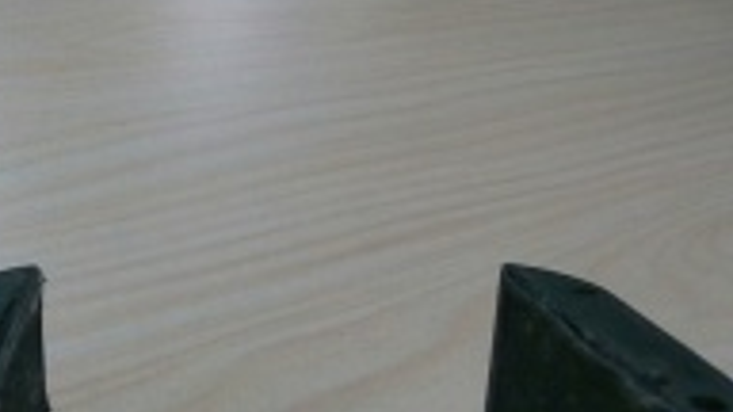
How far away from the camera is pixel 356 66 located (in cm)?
31.6

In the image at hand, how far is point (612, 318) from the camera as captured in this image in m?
0.092

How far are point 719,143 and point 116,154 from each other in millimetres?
213

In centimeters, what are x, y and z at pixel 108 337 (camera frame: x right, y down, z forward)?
(-5.5, 2.8, 17.0)

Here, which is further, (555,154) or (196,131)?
(555,154)

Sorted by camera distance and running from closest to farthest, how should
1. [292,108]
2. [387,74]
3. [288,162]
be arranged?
[288,162]
[292,108]
[387,74]

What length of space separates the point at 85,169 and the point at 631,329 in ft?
0.555

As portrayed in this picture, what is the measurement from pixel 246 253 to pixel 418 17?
0.197 m

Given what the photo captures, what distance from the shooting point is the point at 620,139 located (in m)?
0.308

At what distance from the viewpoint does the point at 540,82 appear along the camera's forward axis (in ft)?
1.100

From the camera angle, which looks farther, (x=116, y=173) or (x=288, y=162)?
(x=288, y=162)

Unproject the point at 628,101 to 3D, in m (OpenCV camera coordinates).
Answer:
(0.095, -0.038, 0.337)

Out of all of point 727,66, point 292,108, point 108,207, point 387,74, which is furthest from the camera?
point 727,66

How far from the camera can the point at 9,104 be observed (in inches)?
9.49

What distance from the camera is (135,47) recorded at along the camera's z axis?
11.51 inches

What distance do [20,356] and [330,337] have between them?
0.360ft

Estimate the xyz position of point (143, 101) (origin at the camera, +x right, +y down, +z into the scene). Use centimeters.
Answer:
(-7.2, -3.4, 26.1)

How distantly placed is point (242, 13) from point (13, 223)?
0.556ft

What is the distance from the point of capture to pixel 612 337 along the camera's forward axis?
8.7cm

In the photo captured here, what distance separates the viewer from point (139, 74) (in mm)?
276

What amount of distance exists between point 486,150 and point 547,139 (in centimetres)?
2.8

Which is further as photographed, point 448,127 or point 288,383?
point 448,127

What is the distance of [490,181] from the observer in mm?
263
